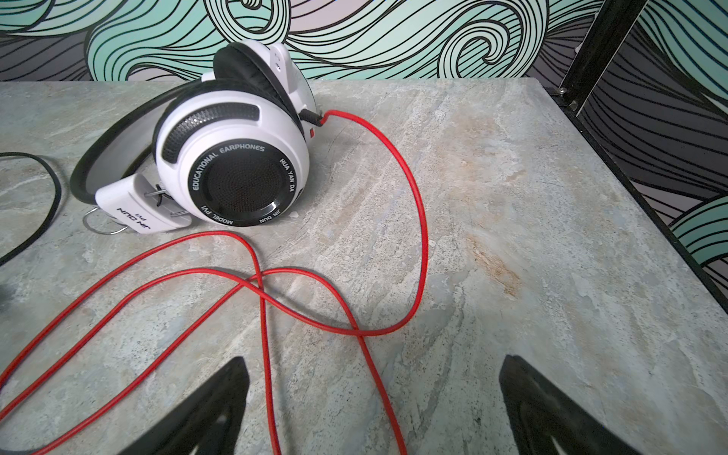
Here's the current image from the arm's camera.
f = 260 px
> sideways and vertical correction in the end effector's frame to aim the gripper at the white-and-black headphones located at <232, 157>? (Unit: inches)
3.4 inches left, 2.0 inches up
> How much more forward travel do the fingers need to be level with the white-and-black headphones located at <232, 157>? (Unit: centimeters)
~9.8 centimeters
